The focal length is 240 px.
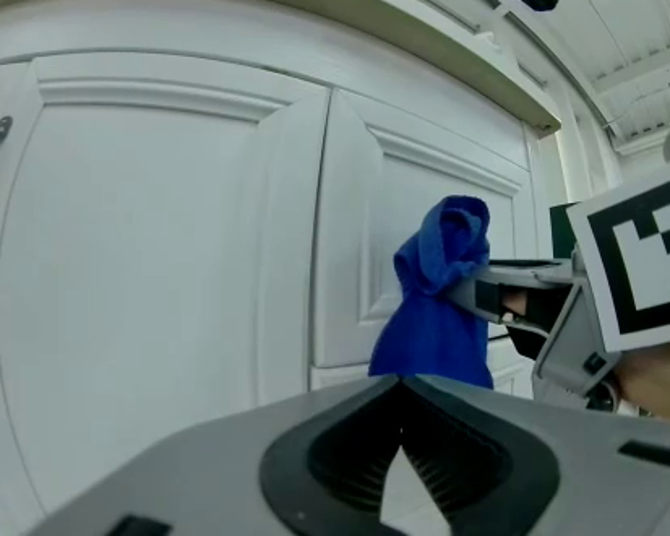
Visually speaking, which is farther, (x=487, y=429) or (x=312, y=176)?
(x=312, y=176)

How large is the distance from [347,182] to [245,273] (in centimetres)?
9.9

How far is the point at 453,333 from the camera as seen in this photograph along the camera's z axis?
15.4cm

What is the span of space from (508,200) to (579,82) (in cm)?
327.9

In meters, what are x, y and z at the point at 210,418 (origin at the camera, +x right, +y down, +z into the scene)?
(-0.088, 0.099, 0.150)

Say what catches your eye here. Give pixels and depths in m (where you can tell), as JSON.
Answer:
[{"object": "cloth", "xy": [442, 296], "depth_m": 0.158}, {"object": "cabinet", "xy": [158, 272]}]

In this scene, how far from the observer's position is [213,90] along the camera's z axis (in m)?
0.158

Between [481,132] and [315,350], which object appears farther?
[481,132]

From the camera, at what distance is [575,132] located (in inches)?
53.58

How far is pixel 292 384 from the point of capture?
0.543 feet

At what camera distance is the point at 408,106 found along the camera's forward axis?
0.207m

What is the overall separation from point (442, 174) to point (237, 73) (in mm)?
203

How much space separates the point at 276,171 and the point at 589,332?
0.676 feet

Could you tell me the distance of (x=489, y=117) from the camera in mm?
248

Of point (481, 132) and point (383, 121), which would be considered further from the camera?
point (481, 132)

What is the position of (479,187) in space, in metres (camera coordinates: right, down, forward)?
(0.160, -0.093, 0.236)

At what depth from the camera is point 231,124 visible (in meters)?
0.165

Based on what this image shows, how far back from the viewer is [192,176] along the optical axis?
0.157 m
